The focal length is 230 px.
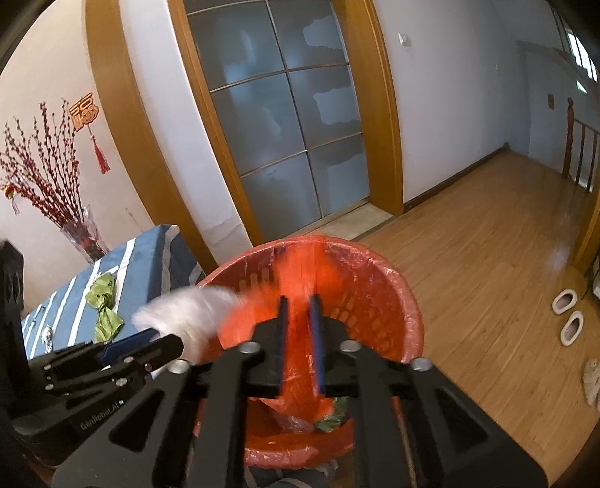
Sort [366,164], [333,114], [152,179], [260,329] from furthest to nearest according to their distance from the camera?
[366,164] > [333,114] > [152,179] > [260,329]

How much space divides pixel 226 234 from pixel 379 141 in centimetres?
106.0

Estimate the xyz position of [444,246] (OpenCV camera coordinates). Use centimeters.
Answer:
(85.9, 1.3, 117.8)

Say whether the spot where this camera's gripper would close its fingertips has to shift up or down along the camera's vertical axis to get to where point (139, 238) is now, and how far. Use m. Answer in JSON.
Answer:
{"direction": "up", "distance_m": 0.051}

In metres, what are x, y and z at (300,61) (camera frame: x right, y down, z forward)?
(0.007, -1.027, 1.003)

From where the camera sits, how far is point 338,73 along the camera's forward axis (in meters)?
1.119

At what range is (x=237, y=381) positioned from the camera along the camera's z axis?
5.9 cm

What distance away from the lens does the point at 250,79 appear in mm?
961

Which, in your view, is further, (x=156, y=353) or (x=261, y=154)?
(x=261, y=154)

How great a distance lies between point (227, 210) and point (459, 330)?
115.0 cm

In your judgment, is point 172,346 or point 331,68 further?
point 331,68

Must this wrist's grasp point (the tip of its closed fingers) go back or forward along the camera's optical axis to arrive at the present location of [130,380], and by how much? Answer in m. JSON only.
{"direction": "back", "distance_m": 0.052}

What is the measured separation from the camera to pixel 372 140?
52.27 inches

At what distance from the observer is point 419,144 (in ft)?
4.286

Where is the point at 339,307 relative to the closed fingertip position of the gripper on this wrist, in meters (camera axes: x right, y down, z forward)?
(0.063, 0.064, 0.226)

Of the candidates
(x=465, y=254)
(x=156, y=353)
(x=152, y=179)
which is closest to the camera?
(x=156, y=353)

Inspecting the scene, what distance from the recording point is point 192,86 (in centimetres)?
64.5

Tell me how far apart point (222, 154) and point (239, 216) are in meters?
0.294

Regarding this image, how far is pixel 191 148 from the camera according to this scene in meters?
0.773

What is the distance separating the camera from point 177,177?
80.0cm

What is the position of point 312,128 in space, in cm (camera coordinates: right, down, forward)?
(7.6, -68.6, 124.5)

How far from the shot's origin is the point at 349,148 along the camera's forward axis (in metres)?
1.413

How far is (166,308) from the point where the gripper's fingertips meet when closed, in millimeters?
132

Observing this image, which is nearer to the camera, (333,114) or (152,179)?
(152,179)

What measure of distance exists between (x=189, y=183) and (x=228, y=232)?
288 mm

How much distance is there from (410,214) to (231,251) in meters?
1.207

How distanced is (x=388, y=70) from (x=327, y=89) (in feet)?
1.286
